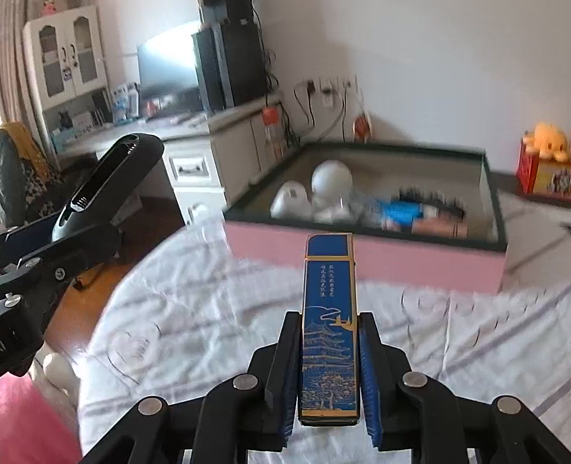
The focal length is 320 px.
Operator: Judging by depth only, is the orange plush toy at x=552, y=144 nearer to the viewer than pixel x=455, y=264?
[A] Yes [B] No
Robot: [B] No
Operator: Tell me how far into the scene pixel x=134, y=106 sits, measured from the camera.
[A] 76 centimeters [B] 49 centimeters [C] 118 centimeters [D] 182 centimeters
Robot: [D] 182 centimeters
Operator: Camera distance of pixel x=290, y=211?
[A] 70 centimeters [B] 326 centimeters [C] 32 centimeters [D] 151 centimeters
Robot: [C] 32 centimeters
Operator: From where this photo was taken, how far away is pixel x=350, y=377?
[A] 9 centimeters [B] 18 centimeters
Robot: [A] 9 centimeters
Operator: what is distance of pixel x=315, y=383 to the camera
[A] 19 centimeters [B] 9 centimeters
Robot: [B] 9 centimeters
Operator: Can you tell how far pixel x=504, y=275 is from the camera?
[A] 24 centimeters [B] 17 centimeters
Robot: [A] 24 centimeters
